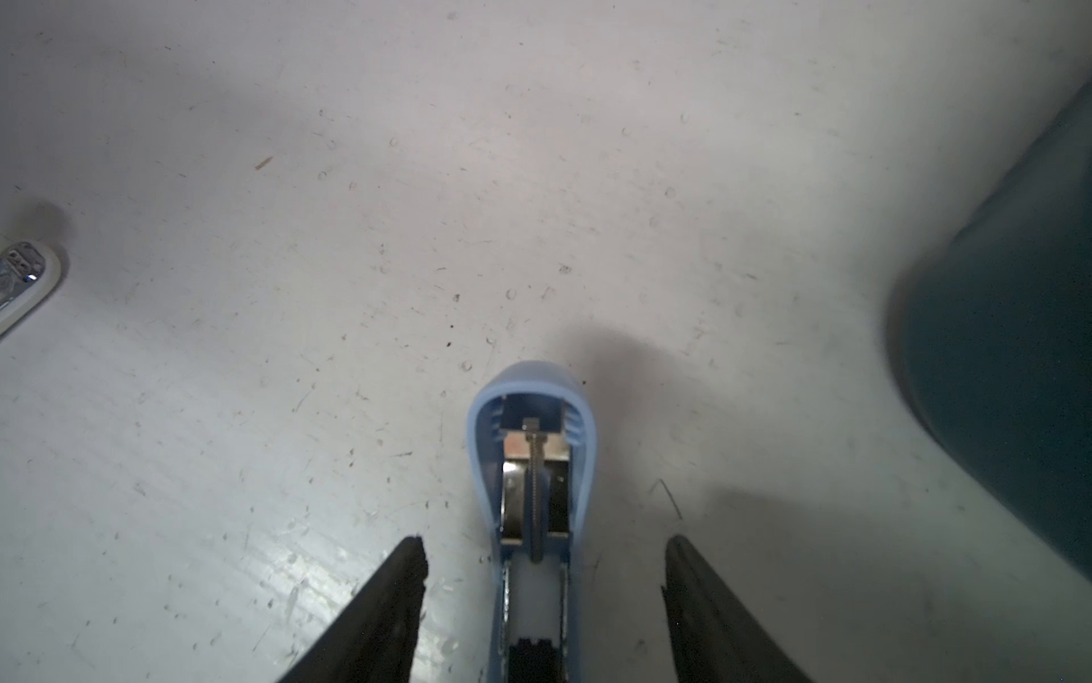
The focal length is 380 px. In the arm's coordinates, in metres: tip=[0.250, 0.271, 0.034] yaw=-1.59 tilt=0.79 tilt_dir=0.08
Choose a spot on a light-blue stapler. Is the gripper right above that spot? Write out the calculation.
Light-blue stapler: pixel (535, 450)
Spot straight below the gripper: (541, 553)
Gap right in the image ≈ 0.001 m
Gap up in the image ≈ 0.023 m
Image right, in the arm's axes = (cos(yaw), sin(yaw)) = (cos(-1.59), sin(-1.59)) = (-0.019, -1.000)
Image up, in the arm's axes = (-sin(yaw), cos(yaw)) = (1.000, -0.019)
Move = gap right * image right + gap up * image up = 0.001 * (-0.019, -1.000) + 0.023 * (1.000, -0.019) = (0.023, -0.001) m
Target = tip + move = (0.250, 0.271) + (0.023, -0.001) = (0.273, 0.270) m
Length of the move = sqrt(0.023^2 + (-0.001)^2) = 0.023 m
Lined up (within 0.02 m)? 0.023 >= 0.02, so no
